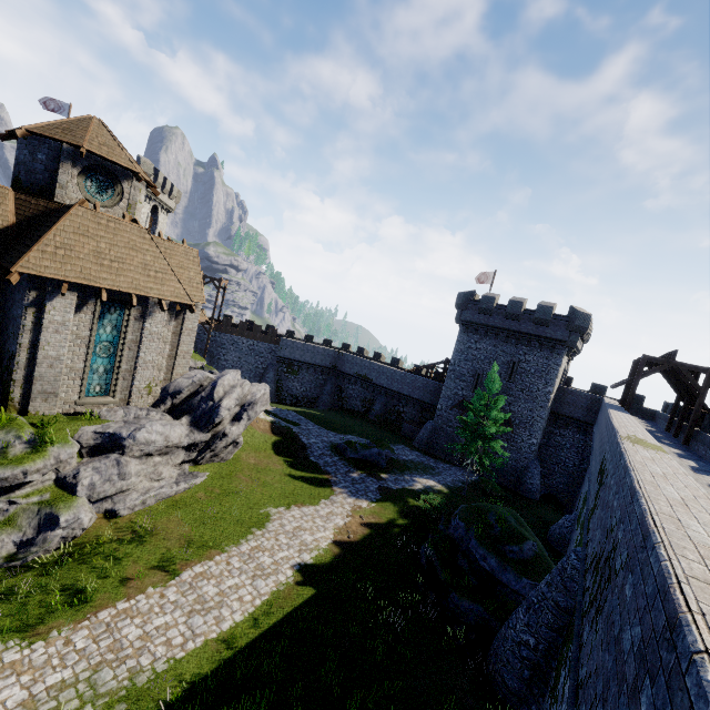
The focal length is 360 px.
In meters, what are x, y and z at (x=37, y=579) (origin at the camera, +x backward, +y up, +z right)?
(-11.83, -7.48, -10.59)

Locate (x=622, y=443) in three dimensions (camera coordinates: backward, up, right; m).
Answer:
(-7.94, -1.97, 5.99)

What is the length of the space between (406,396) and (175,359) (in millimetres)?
27775

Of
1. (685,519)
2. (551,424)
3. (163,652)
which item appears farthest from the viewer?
(551,424)

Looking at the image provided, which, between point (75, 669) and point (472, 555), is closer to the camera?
point (75, 669)

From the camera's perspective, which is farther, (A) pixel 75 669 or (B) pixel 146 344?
(B) pixel 146 344

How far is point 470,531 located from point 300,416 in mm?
22525

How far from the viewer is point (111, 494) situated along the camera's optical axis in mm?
15008

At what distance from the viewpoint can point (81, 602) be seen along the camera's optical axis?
11.7 metres

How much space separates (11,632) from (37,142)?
63.8 feet

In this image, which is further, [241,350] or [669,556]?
[241,350]

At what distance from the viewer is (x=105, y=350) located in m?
16.7

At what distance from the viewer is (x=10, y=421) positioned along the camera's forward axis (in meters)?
13.5

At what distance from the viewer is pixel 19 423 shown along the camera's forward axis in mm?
13484

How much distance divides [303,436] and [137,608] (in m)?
18.2

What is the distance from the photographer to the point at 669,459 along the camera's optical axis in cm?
729

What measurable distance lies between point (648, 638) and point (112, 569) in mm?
16452

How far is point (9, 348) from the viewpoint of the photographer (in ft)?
47.9

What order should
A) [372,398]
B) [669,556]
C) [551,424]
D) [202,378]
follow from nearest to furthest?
[669,556] → [202,378] → [551,424] → [372,398]

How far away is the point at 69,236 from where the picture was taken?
1493 cm

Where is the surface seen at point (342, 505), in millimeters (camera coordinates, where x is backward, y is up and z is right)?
(-22203, -9402, -798)

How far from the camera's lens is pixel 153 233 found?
46.7 metres

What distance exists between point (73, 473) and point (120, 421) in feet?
9.87
